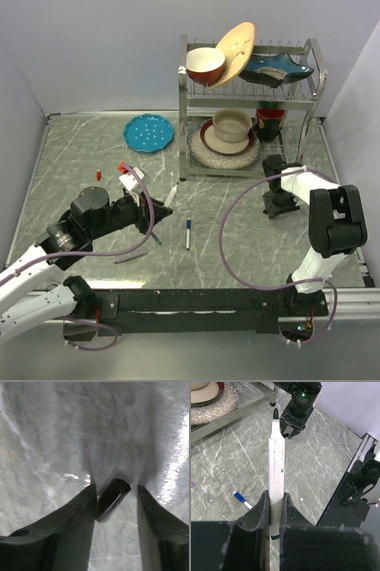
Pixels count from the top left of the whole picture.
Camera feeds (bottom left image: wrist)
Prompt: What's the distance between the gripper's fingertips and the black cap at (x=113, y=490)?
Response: 0.6 cm, roughly.

